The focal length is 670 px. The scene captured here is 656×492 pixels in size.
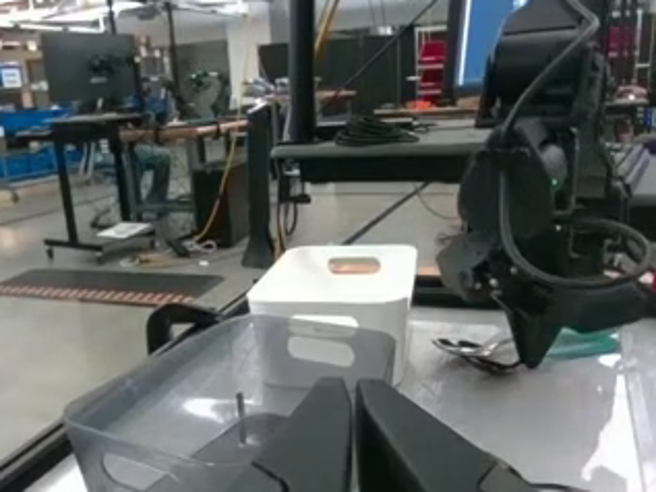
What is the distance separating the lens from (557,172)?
0.480 meters

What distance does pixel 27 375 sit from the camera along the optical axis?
107.00 inches

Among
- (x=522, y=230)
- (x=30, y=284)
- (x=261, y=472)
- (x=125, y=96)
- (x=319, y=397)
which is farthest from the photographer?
(x=125, y=96)

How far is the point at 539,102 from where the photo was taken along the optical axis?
0.507m

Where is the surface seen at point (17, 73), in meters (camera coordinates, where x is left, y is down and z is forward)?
(2.718, -1.508, 5.794)

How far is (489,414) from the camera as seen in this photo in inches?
20.13

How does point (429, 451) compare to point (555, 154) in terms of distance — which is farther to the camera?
point (555, 154)

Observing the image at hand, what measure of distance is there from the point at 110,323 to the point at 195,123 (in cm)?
206.1

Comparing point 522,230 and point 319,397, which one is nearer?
point 319,397

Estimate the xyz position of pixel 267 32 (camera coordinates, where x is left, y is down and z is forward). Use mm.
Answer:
(509, -1767, 5650)

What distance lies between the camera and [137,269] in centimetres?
416.8

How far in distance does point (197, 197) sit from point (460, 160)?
3.752 meters

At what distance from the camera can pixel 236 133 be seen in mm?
4771

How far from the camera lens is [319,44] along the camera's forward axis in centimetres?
126.4

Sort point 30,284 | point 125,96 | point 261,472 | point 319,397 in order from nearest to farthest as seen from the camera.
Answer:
point 261,472
point 319,397
point 30,284
point 125,96

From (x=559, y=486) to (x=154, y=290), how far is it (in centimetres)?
355.3

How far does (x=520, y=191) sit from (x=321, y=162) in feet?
2.427

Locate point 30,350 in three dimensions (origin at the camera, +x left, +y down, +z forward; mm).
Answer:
(1382, 483, 3001)

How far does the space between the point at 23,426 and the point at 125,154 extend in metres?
2.807

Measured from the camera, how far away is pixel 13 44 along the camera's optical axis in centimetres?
593.2

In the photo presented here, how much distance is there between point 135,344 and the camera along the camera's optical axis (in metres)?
3.005

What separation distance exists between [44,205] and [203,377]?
19.532 ft
